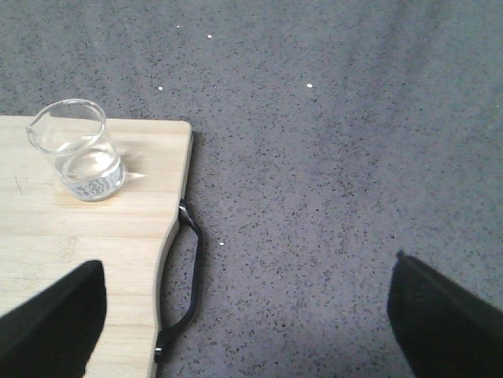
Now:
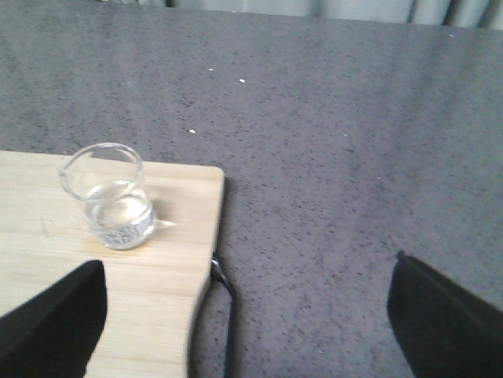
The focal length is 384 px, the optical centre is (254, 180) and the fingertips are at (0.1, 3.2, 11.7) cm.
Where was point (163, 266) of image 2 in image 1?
[134, 213]
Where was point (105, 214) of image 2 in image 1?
[75, 168]
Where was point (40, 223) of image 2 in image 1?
[14, 180]
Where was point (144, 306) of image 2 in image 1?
[116, 249]
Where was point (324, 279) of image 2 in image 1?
[285, 217]
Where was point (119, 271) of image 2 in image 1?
[92, 220]
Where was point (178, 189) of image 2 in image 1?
[146, 143]
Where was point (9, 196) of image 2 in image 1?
out of view
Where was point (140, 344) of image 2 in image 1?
[114, 281]
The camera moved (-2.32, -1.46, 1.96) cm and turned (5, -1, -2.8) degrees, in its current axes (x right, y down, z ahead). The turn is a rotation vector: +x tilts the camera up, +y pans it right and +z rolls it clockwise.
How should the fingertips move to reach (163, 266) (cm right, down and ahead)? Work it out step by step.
In image 1: (134, 213)
Lens distortion: small
With the camera's turn undone = (134, 213) rotated by (-5, 1, 2.8) degrees = (138, 241)
Parallax in x = 138 - 163 = -25 px
Pixels from centre = 138 - 254 = -116 px
Depth = (focal length × move right - pixels from centre × move ahead) / parallax = (384 × (-2.32) - (-116) × 1.96) / (-25) = (-890.88 - (-227.36)) / (-25) = -663.52 / (-25) = 26.5 cm
Right of the camera = (x - centre x) × depth / focal length = (163 - 254) × 26.5 / 384 = -6.3 cm
Down from the camera = (y - centre y) × depth / focal length = (266 - 180) × 26.5 / 384 = 5.9 cm
From the fingertips = (right, down, depth) - fingertips = (-6.3, 5.9, 26.5) - (0.1, 3.2, 11.7) = (-6.4, 2.7, 14.8) cm
Between the fingers? no
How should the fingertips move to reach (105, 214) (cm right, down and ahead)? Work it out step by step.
In image 1: (75, 168)
Lens distortion: small, but the shift is too small to rely on once the turn is undone
Depth by eye ≈ 24.2 cm
Right of the camera = (x - centre x) × depth / focal length = (105 - 254) × 24.2 / 384 = -9.4 cm
Down from the camera = (y - centre y) × depth / focal length = (214 - 180) × 24.2 / 384 = 2.1 cm
From the fingertips = (right, down, depth) - fingertips = (-9.4, 2.1, 24.2) - (0.1, 3.2, 11.7) = (-9.5, -1.1, 12.5) cm
Between the fingers? no
